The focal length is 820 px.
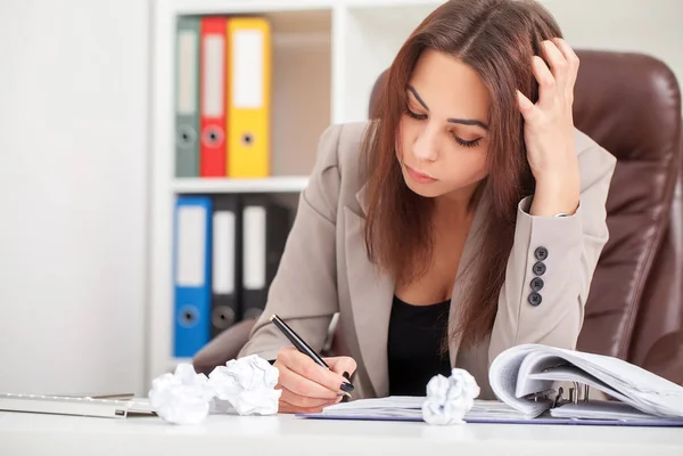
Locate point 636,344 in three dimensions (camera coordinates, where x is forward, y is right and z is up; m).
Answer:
(1.50, 0.54, -0.21)

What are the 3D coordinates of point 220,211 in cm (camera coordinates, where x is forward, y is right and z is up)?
(208, -31, 4)

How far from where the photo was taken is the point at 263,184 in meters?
2.08

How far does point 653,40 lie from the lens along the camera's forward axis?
2.14 metres

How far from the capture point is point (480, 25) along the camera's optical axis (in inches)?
42.2

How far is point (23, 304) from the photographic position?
59.4 inches

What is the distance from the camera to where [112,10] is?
6.48ft

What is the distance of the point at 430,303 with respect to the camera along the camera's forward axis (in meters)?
1.33

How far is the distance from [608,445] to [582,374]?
224mm

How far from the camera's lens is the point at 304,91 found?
92.4 inches

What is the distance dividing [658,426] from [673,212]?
957mm

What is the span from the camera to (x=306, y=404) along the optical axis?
943mm

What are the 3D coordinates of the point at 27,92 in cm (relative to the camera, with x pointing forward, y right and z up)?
(152, -58, 25)

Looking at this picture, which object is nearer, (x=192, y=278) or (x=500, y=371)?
(x=500, y=371)

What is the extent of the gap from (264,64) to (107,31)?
386 millimetres

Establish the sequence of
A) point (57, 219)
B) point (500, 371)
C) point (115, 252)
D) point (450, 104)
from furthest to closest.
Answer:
point (115, 252)
point (57, 219)
point (450, 104)
point (500, 371)

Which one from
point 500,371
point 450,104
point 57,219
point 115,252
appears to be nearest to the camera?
point 500,371

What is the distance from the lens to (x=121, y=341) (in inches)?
80.4

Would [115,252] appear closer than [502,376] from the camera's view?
No

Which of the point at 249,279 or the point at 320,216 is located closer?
the point at 320,216

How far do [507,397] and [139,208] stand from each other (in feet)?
5.00

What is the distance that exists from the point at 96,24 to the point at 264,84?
43cm

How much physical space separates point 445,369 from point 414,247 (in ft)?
0.68
